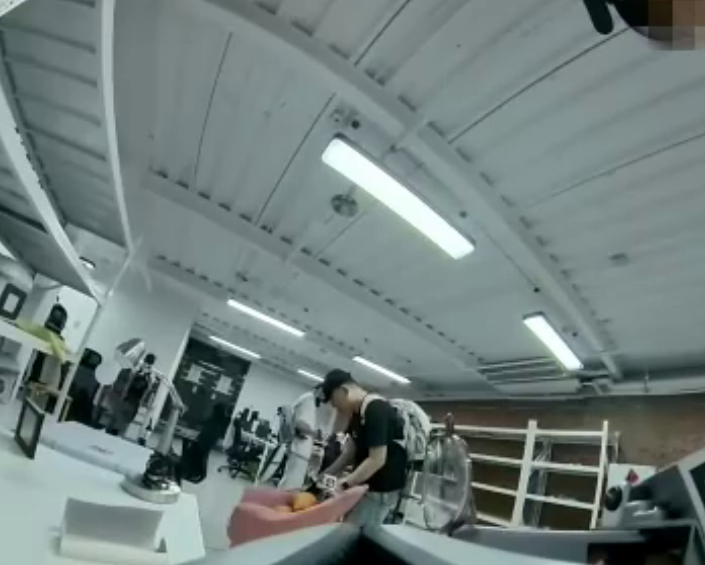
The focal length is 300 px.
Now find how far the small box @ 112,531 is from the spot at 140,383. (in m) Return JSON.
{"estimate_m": 4.72}

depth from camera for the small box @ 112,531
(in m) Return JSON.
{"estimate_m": 0.29}

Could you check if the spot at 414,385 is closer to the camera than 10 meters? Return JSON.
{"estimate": true}

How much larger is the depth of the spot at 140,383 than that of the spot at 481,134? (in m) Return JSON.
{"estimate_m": 2.10}

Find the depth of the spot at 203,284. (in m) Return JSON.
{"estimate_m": 4.61}

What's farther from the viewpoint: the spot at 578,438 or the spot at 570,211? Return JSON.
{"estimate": "spot at 578,438"}

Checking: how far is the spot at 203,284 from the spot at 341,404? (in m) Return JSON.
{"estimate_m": 3.79}

